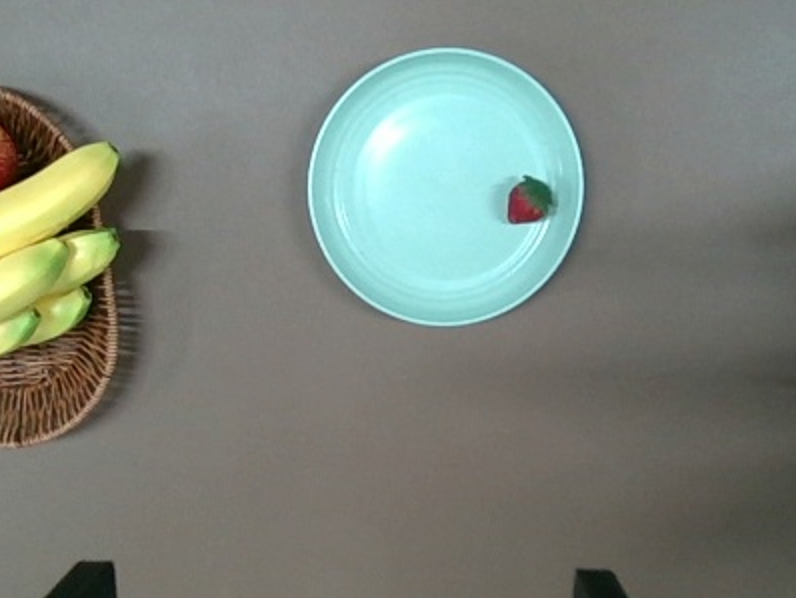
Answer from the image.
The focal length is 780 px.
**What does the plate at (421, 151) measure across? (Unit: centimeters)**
19.9 centimeters.

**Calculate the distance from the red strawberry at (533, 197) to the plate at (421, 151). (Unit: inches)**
3.5 inches.

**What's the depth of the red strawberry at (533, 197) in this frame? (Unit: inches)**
21.8 inches.

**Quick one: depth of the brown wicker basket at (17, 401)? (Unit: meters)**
0.621 meters.

